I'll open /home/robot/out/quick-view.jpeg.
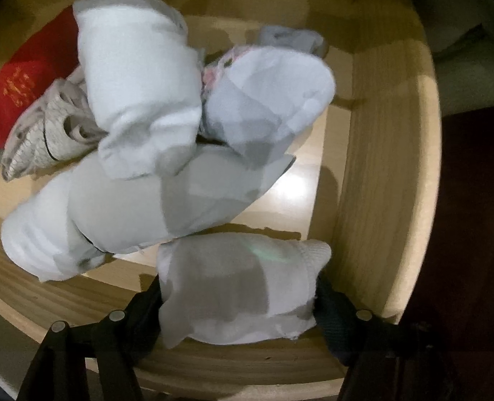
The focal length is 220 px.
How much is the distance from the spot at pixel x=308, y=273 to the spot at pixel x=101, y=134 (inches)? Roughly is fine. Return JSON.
{"answer_in": 5}
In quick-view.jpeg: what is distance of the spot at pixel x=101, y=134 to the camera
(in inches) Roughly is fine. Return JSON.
{"answer_in": 4}
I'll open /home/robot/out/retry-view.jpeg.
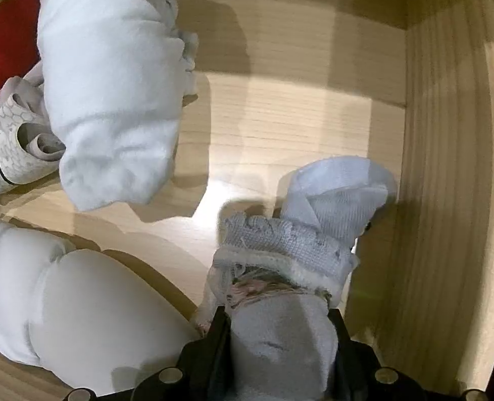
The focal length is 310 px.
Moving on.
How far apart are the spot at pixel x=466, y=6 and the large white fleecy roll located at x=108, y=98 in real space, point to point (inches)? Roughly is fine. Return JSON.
{"answer_in": 5}
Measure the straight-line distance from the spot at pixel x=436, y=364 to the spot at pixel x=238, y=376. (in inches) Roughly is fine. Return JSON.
{"answer_in": 3}
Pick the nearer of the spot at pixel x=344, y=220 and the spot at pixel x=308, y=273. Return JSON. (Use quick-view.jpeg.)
{"answer": "spot at pixel x=308, y=273"}
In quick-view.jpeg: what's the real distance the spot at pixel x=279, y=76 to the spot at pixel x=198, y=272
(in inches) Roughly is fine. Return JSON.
{"answer_in": 4}
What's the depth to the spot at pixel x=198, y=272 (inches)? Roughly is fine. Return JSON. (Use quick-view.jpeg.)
{"answer_in": 4}
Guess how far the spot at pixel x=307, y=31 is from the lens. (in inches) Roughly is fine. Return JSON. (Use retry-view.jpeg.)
{"answer_in": 6}
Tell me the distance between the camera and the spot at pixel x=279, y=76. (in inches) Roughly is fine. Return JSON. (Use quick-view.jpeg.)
{"answer_in": 3}
